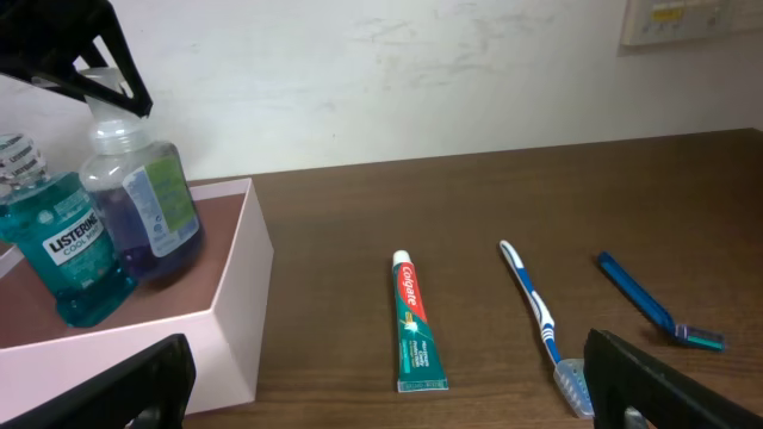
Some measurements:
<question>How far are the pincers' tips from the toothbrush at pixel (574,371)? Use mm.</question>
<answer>Roughly 46 millimetres.</answer>
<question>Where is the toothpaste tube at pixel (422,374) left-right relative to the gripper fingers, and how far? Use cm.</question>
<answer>Right: 3.0 centimetres.</answer>
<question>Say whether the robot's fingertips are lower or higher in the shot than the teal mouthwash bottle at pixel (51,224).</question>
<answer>Lower.</answer>
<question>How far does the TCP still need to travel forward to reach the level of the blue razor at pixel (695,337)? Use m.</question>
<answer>Roughly 0.140 metres.</answer>
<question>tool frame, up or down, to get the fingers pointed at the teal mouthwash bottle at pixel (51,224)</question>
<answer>Down.</answer>
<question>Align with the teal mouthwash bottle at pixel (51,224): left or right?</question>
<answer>Left.</answer>
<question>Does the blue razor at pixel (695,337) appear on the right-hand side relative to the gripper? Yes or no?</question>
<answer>Yes.</answer>
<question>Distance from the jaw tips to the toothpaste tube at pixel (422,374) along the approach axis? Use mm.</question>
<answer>Roughly 127 millimetres.</answer>
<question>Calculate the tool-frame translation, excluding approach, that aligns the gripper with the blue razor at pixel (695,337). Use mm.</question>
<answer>Right: 224 millimetres, then down: 122 millimetres.</answer>
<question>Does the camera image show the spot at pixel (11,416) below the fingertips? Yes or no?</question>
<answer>Yes.</answer>
